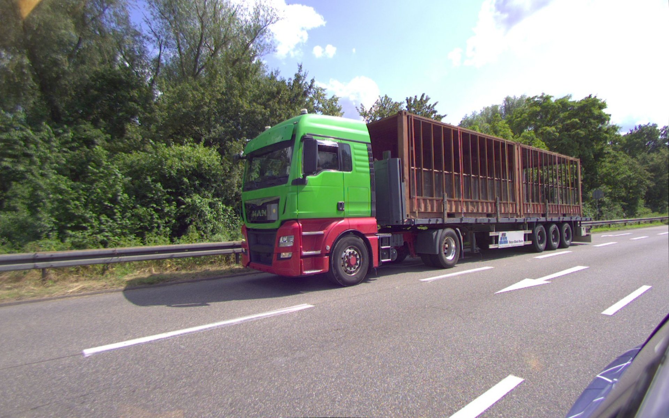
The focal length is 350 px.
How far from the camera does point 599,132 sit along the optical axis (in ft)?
114

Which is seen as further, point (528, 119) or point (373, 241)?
point (528, 119)

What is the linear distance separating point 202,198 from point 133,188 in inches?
88.9

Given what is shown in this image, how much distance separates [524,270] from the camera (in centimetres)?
854

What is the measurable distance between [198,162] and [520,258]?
11416 mm

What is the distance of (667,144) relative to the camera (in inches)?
2145

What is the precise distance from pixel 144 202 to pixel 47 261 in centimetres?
502

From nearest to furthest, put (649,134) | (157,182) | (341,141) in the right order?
(341,141)
(157,182)
(649,134)

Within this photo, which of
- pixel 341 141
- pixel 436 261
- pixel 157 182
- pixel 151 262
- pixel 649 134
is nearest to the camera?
pixel 341 141

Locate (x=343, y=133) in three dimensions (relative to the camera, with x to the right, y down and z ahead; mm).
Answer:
(281, -1445, 7275)

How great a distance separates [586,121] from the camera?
4103cm

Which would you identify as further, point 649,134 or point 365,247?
point 649,134

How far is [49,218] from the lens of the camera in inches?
386

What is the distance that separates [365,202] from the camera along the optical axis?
7.51m

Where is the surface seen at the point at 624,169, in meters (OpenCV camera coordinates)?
(32.45, -3.81, 38.05)

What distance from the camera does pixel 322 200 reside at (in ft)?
22.3

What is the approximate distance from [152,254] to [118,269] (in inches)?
36.0

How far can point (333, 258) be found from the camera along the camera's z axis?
7053mm

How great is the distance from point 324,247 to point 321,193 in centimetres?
103

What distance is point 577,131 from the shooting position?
34.1 meters

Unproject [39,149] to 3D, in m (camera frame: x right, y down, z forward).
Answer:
(-13.14, -2.40, 15.65)

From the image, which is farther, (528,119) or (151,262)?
(528,119)

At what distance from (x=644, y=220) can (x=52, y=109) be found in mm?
51045
